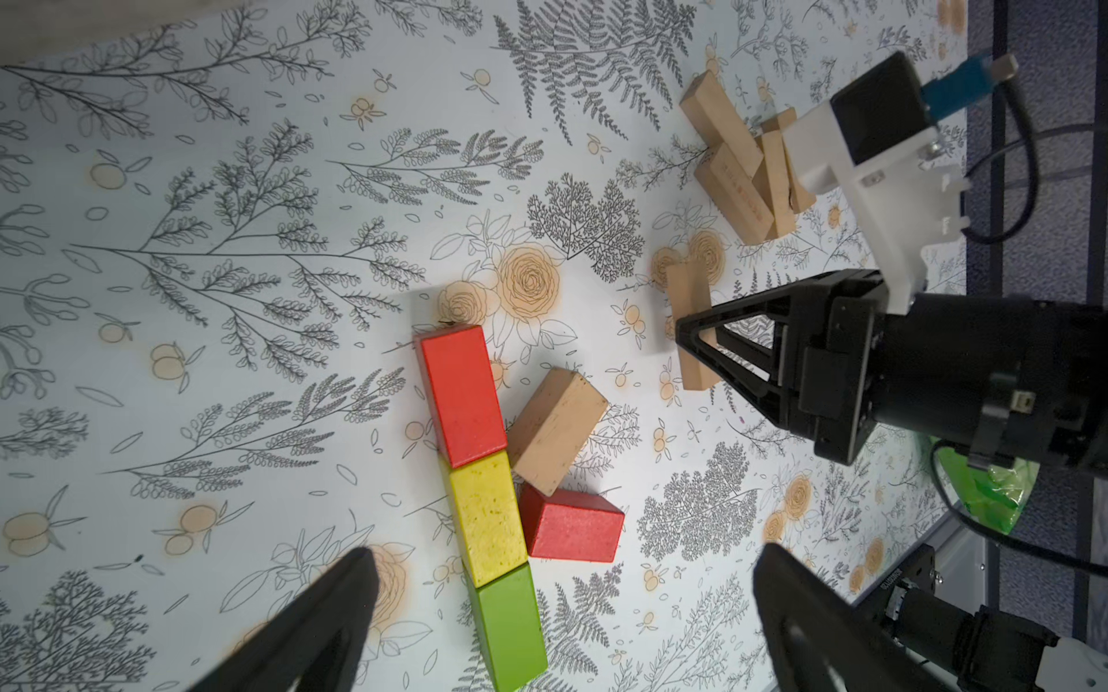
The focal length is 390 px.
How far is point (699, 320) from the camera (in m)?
0.234
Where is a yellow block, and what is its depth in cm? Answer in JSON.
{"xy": [479, 484], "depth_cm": 19.0}
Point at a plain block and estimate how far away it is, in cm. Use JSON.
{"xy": [563, 412], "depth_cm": 21.1}
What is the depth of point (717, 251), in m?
0.298
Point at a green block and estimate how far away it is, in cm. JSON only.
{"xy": [505, 606], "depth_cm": 20.0}
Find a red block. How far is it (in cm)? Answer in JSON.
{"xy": [452, 354], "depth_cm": 18.1}
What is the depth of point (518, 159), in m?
0.221
